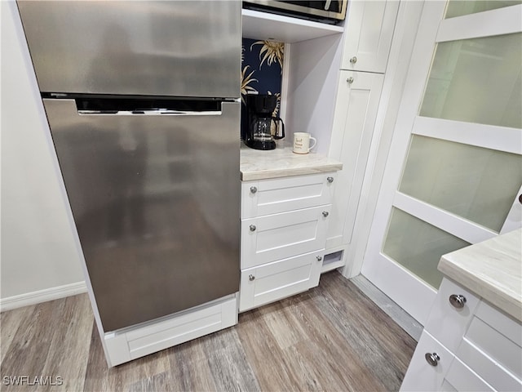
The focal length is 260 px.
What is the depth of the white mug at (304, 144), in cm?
145.6
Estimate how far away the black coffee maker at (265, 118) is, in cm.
151.5
